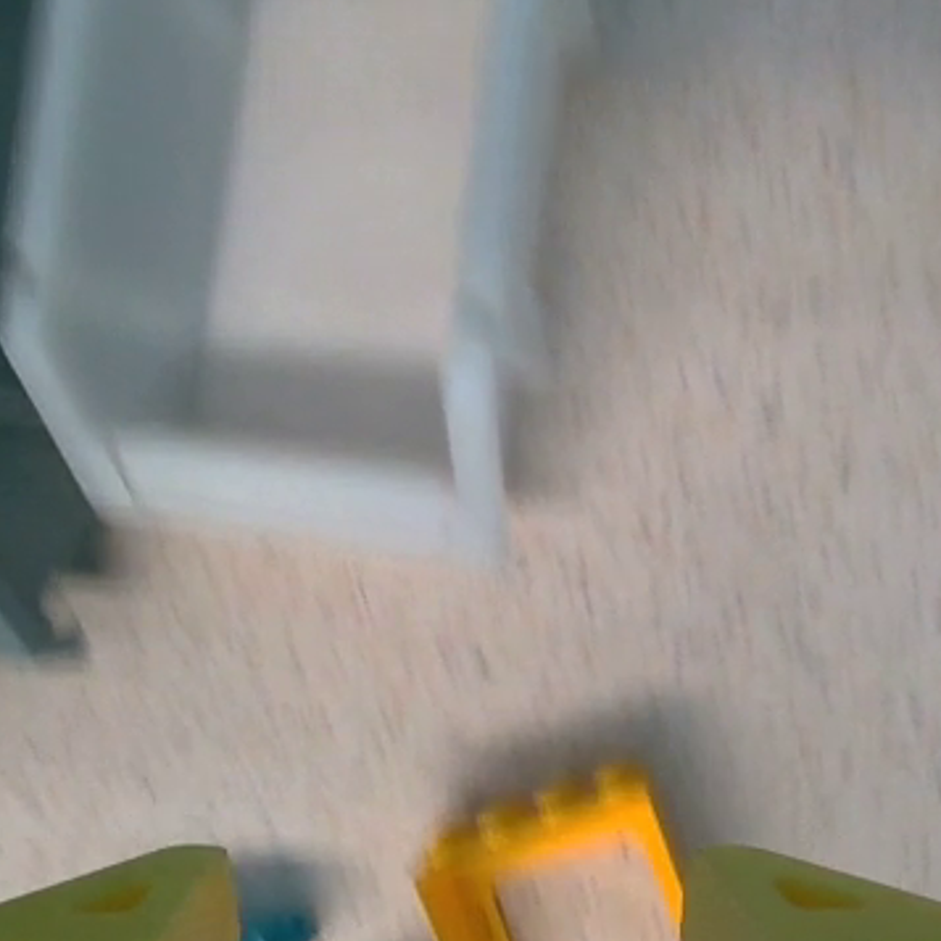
(1) If you counted objects on each side of the photo's vertical midline, which side's count, right or left, would include the white container at pixel [270, 304]?
Solution: left
(2) If you read the photo like a line of English text, does the white container at pixel [270, 304] come after or before the middle?
Solution: before
